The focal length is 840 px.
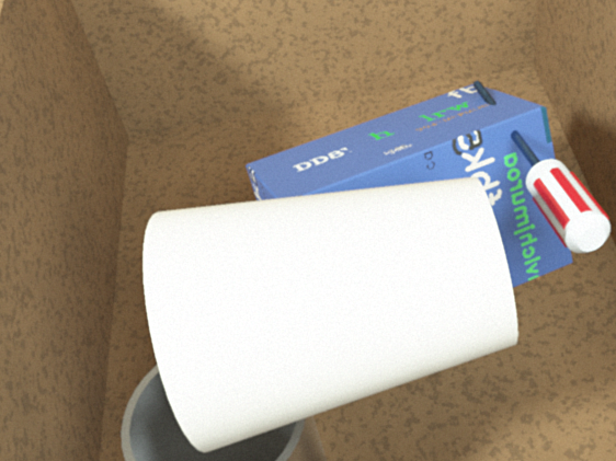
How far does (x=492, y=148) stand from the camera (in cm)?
34.7

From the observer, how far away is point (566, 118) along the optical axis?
19.98 inches

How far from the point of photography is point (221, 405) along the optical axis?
0.255 m

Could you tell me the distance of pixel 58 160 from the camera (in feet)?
1.422

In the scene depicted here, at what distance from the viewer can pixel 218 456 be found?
382mm

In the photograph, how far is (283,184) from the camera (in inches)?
13.67

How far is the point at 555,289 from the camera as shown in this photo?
1.446 feet

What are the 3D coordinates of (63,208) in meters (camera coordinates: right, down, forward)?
(-0.122, -0.011, 0.428)

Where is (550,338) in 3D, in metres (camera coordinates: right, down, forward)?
(0.122, 0.055, 0.421)

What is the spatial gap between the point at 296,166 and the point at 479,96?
0.304ft

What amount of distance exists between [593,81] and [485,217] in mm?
222

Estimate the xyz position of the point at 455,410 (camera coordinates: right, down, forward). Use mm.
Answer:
(71, 86, 404)

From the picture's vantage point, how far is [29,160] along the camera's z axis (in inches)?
15.49

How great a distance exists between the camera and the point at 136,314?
1.561 ft
